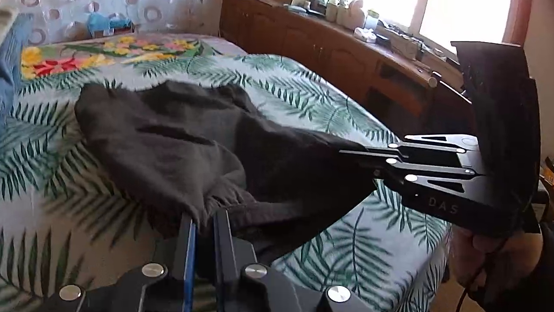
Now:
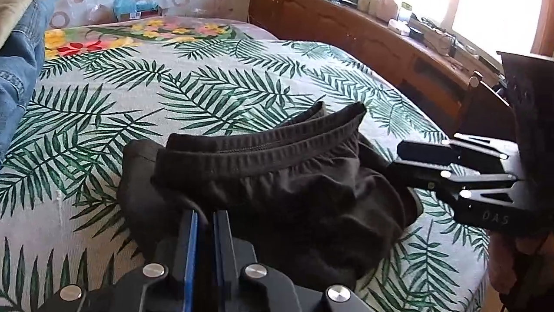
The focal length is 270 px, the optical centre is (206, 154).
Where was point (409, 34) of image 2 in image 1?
[375, 41]
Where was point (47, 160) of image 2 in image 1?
[23, 163]
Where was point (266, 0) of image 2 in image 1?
[235, 14]
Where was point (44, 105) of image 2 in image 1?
[20, 119]
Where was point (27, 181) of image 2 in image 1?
[7, 179]
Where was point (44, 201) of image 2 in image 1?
[20, 194]
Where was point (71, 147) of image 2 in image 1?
[42, 152]
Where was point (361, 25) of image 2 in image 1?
[327, 35]
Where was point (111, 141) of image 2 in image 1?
[74, 147]
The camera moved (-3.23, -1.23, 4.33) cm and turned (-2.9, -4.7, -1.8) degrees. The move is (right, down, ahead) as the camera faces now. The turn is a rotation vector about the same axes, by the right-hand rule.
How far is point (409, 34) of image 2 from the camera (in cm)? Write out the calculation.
Match in image 1: (375, 41)
Lens distortion: too large to triangulate
Depth by eye: about 101.9 cm
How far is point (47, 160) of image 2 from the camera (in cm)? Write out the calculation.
Match in image 1: (23, 163)
Lens distortion: too large to triangulate
Depth by eye: about 17.8 cm
